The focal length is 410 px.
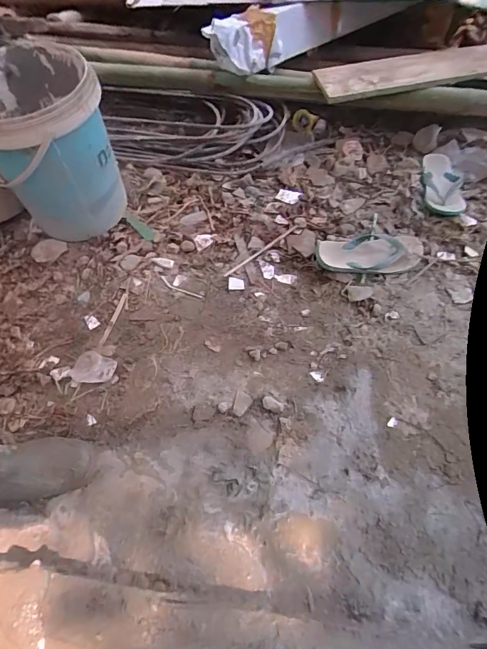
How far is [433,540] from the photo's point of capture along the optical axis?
656mm

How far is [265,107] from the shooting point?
4.256 feet

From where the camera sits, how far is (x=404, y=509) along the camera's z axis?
2.264ft

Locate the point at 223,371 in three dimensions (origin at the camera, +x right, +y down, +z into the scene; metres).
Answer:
(-0.044, 0.101, 0.881)

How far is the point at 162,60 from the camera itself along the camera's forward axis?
1.394 meters

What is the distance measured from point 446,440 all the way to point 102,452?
65.8 centimetres

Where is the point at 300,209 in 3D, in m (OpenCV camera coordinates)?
(0.163, -0.327, 1.153)

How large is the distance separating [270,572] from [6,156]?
0.955 metres

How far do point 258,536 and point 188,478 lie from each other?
16.0 cm

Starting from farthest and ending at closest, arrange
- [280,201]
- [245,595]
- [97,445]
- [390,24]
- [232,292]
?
[390,24]
[280,201]
[232,292]
[97,445]
[245,595]

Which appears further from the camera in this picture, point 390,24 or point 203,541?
point 390,24

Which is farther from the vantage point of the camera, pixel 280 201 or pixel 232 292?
pixel 280 201

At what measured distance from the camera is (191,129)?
1.263 metres

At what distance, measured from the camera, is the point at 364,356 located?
0.906 m

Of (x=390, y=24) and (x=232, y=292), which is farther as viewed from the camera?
(x=390, y=24)

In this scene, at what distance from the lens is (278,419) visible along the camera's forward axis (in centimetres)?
81.0

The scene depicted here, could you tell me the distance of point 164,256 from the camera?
1065 millimetres

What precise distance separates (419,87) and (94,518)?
1.424 metres

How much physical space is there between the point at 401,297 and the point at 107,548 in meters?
0.817

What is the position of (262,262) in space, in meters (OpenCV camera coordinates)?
(0.049, -0.160, 1.053)

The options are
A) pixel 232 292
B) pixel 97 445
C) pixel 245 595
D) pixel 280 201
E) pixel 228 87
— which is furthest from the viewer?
pixel 228 87

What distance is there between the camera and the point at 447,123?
51.60 inches

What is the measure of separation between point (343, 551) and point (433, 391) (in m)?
0.374
